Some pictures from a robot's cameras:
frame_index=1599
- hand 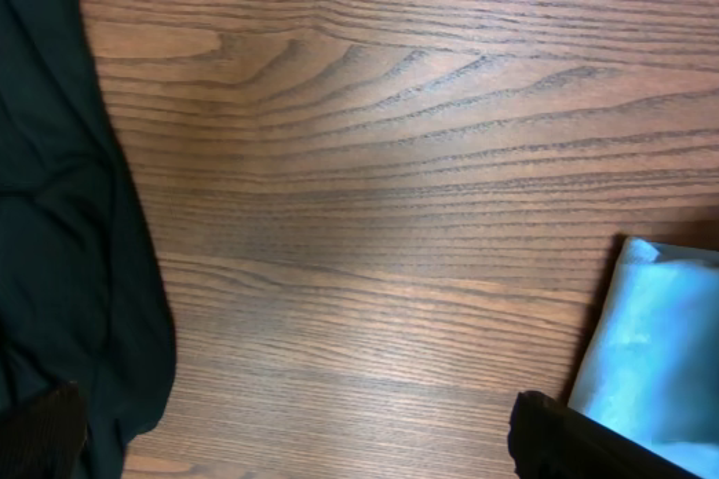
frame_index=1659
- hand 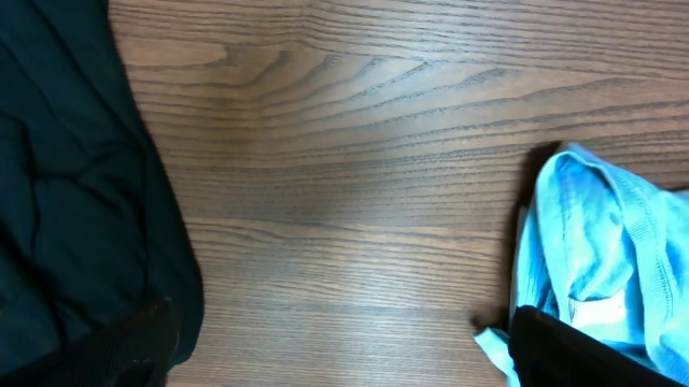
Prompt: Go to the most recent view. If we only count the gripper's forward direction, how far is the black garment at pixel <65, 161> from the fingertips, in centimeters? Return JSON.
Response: {"answer_cm": 15.3}

